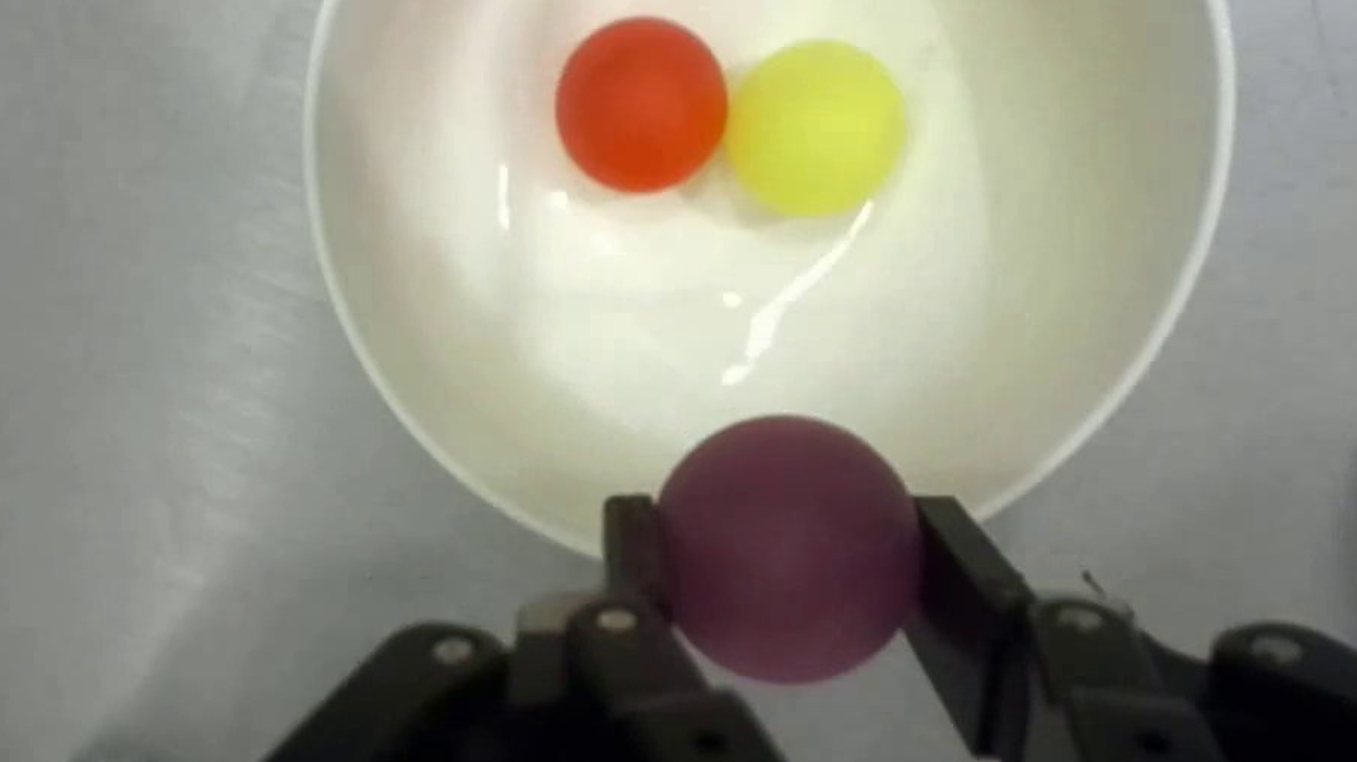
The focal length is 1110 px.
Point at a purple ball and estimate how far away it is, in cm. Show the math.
Location: (787, 552)
Edge pixels: (780, 416), (805, 684)
Size in the image = sqrt((805 - 780)^2 + (684 - 416)^2) = 269 px
Real size: about 3.7 cm
Depth = focal length * real size / size in the image = 1110 * 3.7 / 269 = 15.3 cm
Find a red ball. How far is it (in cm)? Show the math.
Location: (643, 105)
Edge pixels: (641, 17), (641, 192)
Size in the image = 192 - 17 = 175 px
Real size: about 3.7 cm
Depth = focal length * real size / size in the image = 1110 * 3.7 / 175 = 23.5 cm
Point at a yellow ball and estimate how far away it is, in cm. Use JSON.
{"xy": [816, 129], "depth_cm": 23.7}
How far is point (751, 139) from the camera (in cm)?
24.2
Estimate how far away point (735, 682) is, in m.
0.330
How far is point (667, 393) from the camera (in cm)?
28.5
